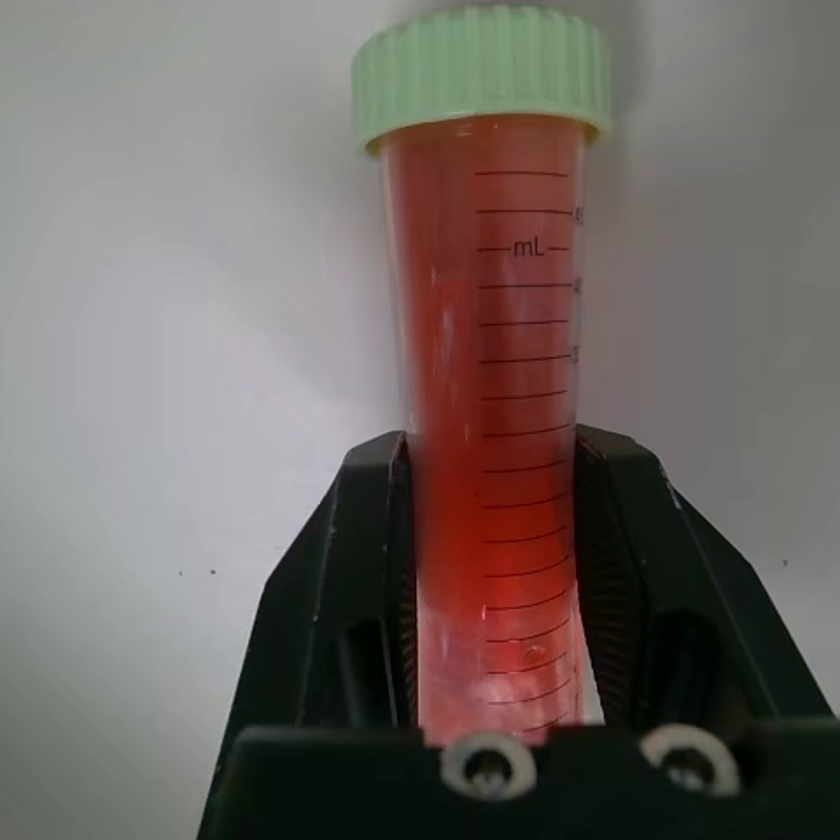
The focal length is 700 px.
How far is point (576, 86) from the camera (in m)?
0.075
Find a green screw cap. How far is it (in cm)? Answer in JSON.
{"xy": [473, 60], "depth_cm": 7.2}
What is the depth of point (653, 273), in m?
0.102
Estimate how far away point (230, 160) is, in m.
0.107
